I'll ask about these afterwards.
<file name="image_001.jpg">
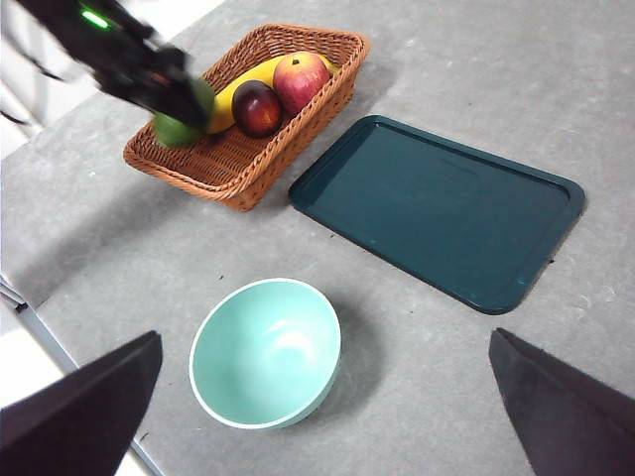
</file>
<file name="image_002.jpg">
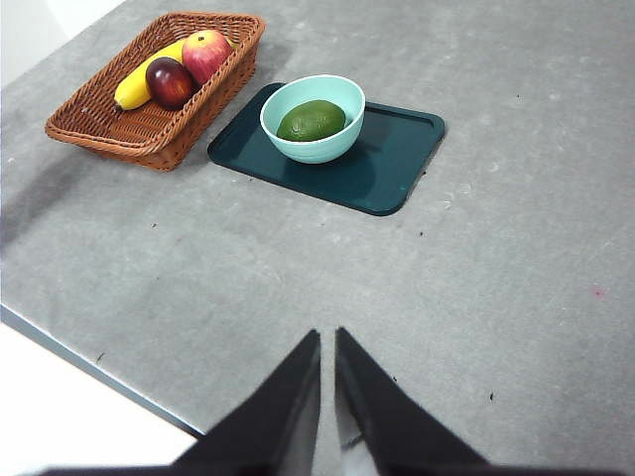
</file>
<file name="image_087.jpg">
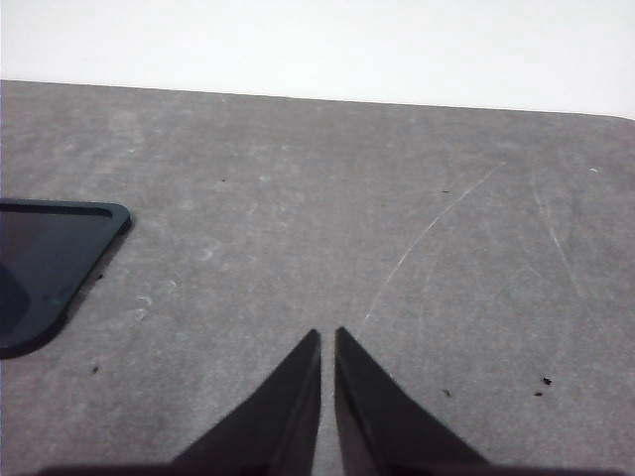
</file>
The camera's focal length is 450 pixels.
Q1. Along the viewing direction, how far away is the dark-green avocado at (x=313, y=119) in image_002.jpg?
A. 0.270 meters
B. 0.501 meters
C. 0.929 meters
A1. B. 0.501 meters

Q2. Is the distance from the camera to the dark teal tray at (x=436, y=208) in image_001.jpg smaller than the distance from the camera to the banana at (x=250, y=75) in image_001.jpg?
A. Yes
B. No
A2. A. Yes

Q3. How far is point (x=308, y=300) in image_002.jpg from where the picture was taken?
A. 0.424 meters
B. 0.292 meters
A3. A. 0.424 meters

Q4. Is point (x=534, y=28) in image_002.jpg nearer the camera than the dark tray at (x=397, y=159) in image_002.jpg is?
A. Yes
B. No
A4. B. No

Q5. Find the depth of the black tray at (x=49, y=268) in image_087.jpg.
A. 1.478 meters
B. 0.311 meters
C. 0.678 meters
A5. B. 0.311 meters

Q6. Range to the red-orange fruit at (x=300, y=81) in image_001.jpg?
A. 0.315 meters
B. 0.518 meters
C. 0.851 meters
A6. B. 0.518 meters

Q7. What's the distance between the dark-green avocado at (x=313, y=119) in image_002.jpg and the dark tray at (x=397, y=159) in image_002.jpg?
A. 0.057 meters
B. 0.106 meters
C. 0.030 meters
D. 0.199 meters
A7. B. 0.106 meters

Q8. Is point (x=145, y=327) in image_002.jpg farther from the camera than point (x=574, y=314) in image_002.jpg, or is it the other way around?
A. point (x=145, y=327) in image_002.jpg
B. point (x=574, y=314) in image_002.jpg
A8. A. point (x=145, y=327) in image_002.jpg

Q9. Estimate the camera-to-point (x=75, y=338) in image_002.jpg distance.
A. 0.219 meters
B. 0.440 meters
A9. B. 0.440 meters

